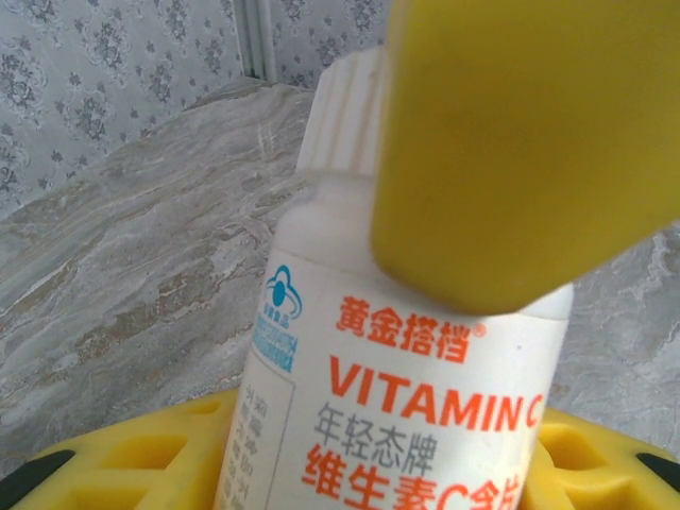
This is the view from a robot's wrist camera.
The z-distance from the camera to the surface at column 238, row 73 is 70.1 centimeters.
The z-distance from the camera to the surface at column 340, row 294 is 4.8 centimeters.
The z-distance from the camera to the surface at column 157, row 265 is 36.3 centimeters.
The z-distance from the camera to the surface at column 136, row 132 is 54.7 centimeters.
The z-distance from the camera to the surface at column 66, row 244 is 38.0 centimeters.
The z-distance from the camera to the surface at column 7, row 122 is 40.7 centimeters.
